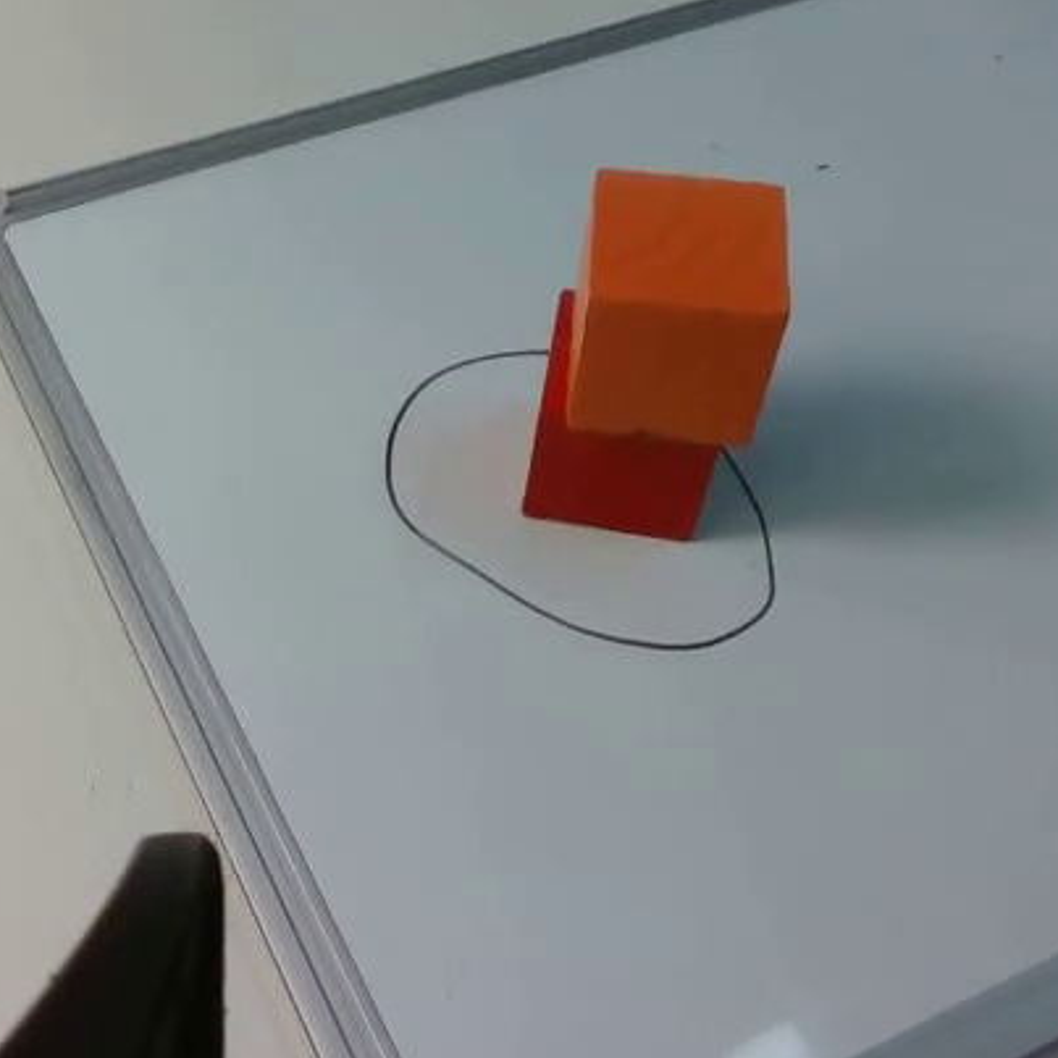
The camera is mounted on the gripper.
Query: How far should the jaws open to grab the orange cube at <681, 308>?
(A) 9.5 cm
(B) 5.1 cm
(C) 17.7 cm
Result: (B)
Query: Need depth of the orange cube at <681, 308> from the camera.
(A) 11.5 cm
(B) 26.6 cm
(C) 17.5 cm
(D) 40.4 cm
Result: (D)
